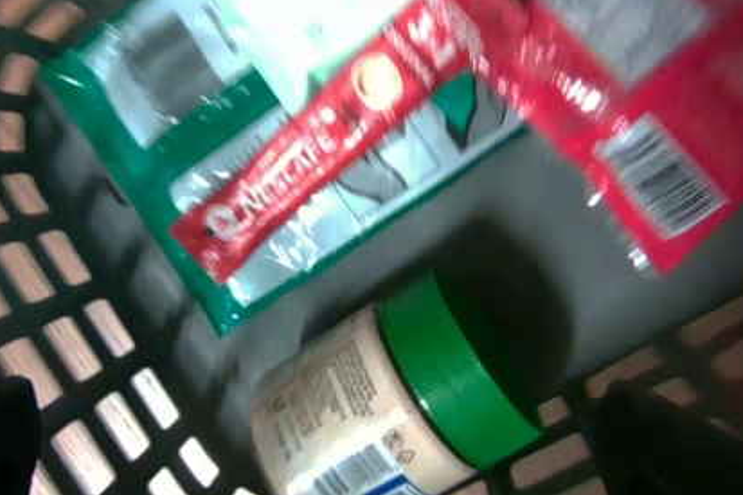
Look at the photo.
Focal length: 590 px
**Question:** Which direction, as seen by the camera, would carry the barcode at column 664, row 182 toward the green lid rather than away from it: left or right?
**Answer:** Left.

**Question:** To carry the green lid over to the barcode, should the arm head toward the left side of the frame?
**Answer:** No.

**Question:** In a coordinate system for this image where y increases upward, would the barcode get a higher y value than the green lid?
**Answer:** Yes.

